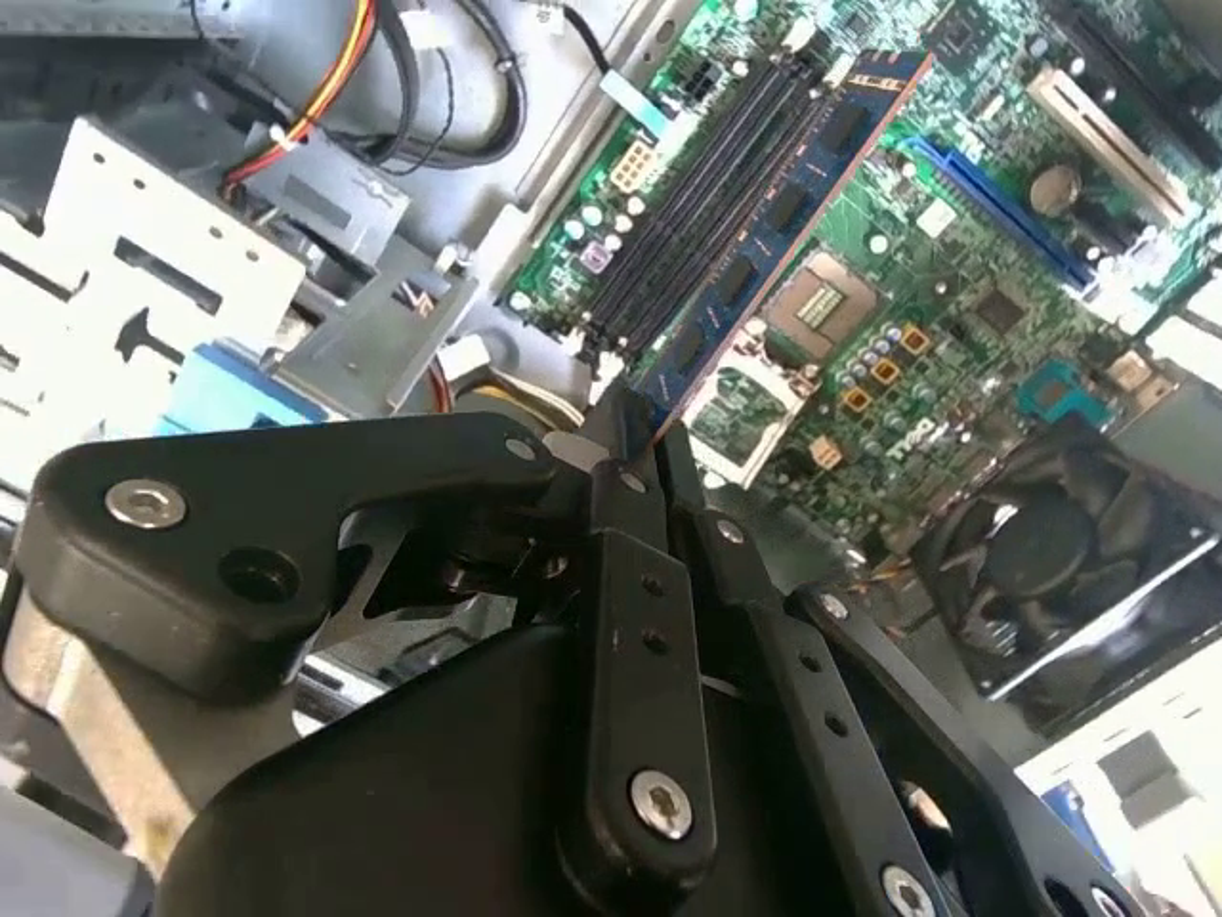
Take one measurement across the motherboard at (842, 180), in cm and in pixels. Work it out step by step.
True span ≈ 25.1 cm
Endpoints: (666, 60), (1160, 397)
Apparent span = √((1160 − 666)² + (397 − 60)²) = 598 px
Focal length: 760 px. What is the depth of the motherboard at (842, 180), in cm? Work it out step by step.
Depth = focal length × true span ÷ apparent span = 760 × 25.1 ÷ 598 = 31.9 cm
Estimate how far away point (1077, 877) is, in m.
0.080
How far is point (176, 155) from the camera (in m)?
0.270
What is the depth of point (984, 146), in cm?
30.6
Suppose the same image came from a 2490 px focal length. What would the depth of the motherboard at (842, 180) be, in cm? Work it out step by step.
Depth = focal length × true span ÷ apparent span = 2490 × 25.1 ÷ 598 = 104.5 cm
